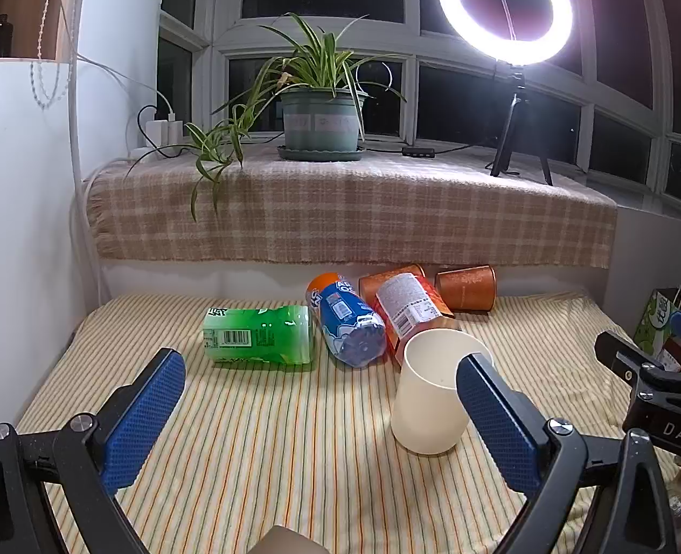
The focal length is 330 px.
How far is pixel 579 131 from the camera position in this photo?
1.149 metres

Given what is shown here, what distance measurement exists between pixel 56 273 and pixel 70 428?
0.466 m

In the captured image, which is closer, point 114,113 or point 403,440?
point 403,440

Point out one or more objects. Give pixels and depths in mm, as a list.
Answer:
- striped cloth (263, 437): 272 mm
- brown cup (467, 287): 455 mm
- cream cup (430, 394): 226 mm

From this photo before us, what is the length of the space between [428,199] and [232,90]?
950 mm

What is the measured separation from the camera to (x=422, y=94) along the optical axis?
3.470ft

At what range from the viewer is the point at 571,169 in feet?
3.916

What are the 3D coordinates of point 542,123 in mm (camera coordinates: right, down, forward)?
(899, -649, 1142)

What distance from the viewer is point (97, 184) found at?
388mm

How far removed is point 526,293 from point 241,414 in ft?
1.630

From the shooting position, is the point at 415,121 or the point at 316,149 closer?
the point at 316,149

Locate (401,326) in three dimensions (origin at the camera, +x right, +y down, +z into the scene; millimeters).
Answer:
(64, 52, 343)

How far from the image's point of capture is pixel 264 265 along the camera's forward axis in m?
0.471

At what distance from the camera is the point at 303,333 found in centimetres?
33.6

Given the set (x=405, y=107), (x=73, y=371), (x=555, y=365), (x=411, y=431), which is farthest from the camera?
(x=405, y=107)

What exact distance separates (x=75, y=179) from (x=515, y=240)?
707mm

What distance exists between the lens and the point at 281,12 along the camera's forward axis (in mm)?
892

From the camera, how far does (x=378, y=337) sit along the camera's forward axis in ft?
1.159
